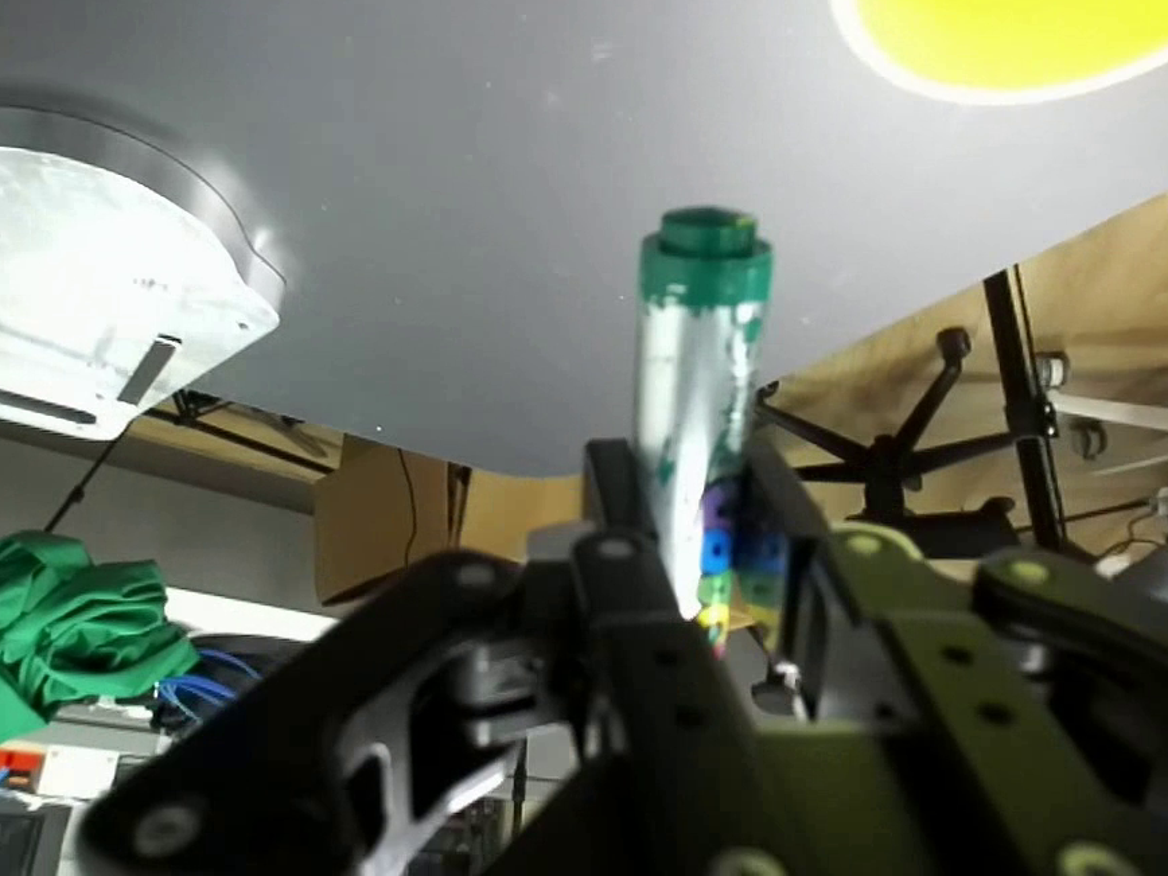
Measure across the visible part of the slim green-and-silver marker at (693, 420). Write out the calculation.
Real span ≈ 1.7 cm
Opposite edges: (634, 417), (748, 423)
Span in the image = sqrt((748 - 634)^2 + (423 - 417)^2) = 114 px
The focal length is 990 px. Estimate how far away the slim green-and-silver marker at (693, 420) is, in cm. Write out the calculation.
Depth = focal length * real span / span in the image = 990 * 1.7 / 114 = 14.8 cm
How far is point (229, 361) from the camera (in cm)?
56.1
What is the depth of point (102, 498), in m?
2.510
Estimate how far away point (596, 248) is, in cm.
43.8
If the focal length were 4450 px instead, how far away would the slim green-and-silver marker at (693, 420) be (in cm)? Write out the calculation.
Depth = focal length * real span / span in the image = 4450 * 1.7 / 114 = 66.4 cm
